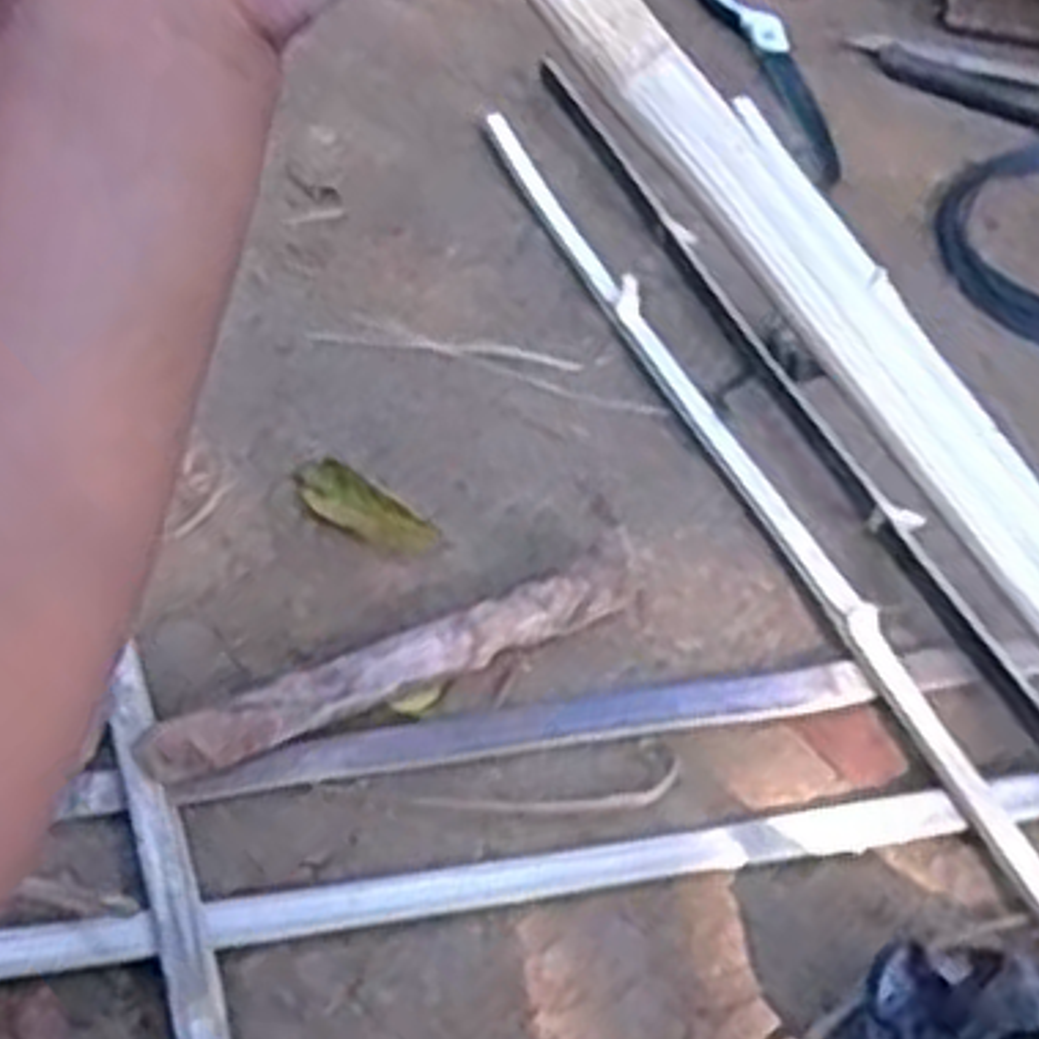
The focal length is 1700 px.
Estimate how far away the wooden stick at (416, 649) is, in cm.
118.5
